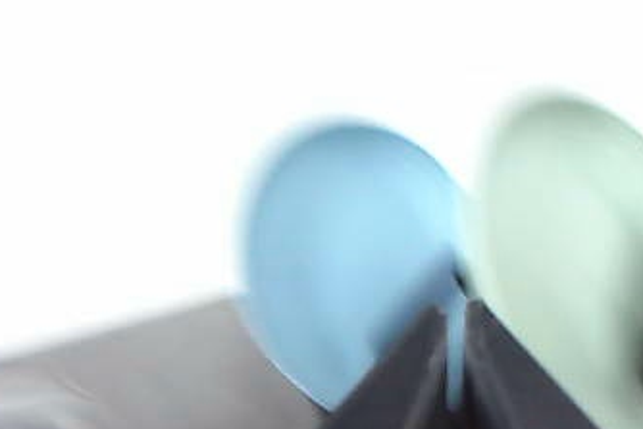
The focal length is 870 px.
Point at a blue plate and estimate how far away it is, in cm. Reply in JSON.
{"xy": [355, 212], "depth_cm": 62.6}
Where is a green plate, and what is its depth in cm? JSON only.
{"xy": [591, 237], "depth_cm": 47.0}
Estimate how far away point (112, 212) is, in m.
0.851
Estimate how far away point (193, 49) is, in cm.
78.1
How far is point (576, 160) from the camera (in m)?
0.481
